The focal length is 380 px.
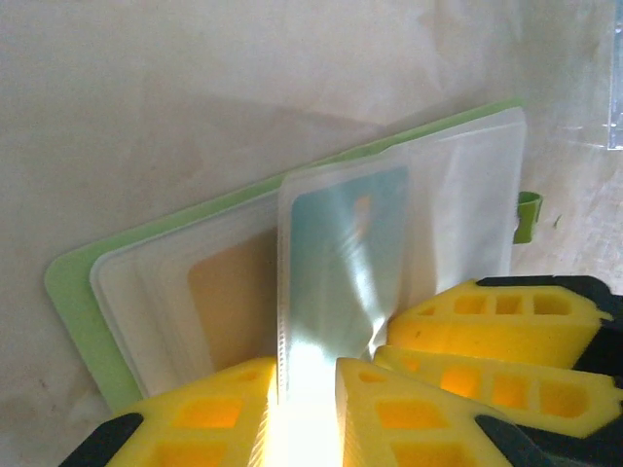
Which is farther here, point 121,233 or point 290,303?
point 290,303

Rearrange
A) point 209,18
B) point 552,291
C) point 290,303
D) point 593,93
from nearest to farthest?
point 209,18, point 290,303, point 552,291, point 593,93

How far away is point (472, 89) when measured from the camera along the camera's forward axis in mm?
136

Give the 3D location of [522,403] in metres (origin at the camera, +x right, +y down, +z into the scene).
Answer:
(0.055, 0.042, 0.095)

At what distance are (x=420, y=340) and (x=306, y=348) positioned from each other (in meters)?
0.05

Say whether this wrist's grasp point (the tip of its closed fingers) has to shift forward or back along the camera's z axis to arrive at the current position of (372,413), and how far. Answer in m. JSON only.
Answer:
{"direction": "back", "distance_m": 0.029}

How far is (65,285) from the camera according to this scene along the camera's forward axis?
7.1 centimetres

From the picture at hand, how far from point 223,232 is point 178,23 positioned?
43mm

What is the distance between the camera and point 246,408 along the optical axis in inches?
2.61

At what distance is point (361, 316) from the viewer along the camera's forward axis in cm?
12.2

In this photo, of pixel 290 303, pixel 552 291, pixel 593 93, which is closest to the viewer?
pixel 290 303

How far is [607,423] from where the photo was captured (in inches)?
3.24

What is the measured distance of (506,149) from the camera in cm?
16.1

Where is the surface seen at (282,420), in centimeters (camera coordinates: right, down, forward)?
(-0.7, 5.4, 11.3)

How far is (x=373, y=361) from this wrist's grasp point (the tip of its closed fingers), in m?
0.04

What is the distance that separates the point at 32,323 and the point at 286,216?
5.7 cm

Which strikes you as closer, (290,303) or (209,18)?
(209,18)

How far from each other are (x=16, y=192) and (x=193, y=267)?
3.6 centimetres

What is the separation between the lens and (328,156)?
103mm

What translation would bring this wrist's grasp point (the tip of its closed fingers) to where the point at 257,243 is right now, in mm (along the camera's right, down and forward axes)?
(-13, -33, 1)

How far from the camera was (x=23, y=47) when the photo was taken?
2.32 inches

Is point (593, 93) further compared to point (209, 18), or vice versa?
point (593, 93)

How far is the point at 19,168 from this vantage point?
0.06 metres

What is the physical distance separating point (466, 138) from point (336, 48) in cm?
6.9

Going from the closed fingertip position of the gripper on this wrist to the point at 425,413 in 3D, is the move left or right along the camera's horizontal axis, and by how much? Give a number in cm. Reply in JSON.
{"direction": "right", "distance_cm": 2.1}

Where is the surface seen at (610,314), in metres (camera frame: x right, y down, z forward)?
(0.089, 0.023, 0.110)
